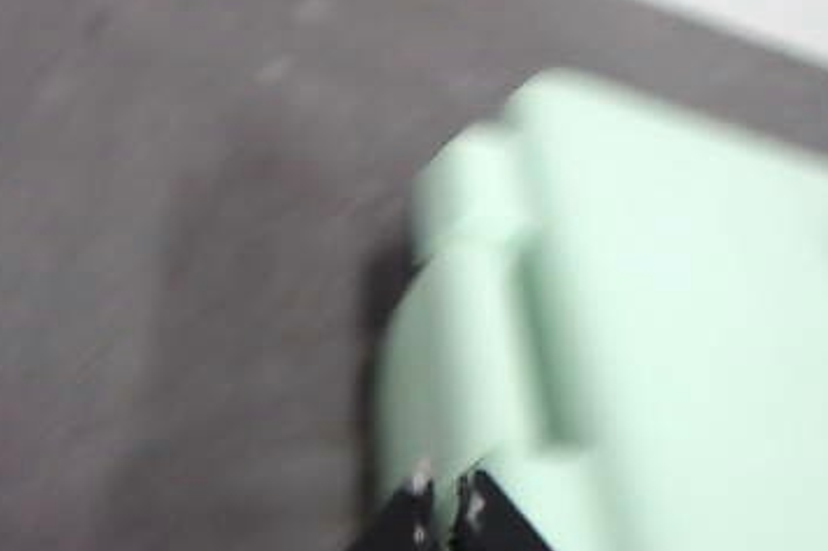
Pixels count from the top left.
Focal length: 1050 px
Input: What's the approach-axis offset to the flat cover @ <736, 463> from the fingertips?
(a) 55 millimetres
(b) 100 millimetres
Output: b
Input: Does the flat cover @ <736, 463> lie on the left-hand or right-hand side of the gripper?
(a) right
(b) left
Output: a
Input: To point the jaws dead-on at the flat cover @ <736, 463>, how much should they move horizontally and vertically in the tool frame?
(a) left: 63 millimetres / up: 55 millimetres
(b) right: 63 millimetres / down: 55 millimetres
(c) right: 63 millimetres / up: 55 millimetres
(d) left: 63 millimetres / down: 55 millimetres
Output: b
